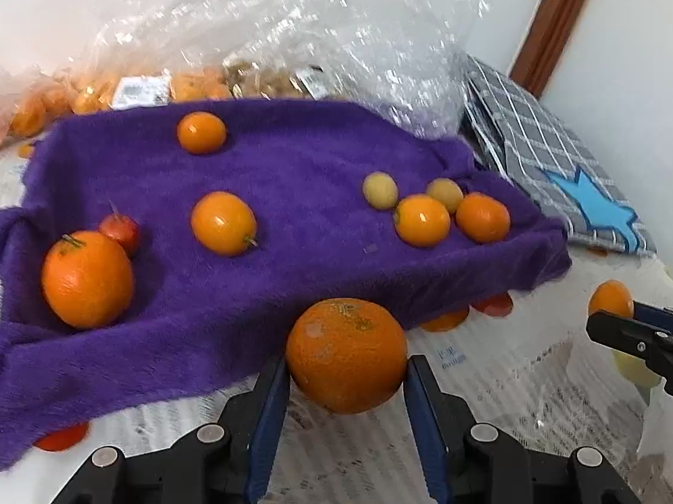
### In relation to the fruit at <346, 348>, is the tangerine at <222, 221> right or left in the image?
left

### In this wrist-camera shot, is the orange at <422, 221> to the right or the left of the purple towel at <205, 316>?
right

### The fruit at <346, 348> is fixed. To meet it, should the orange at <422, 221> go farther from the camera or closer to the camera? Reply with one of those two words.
closer

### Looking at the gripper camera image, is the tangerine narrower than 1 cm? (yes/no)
No

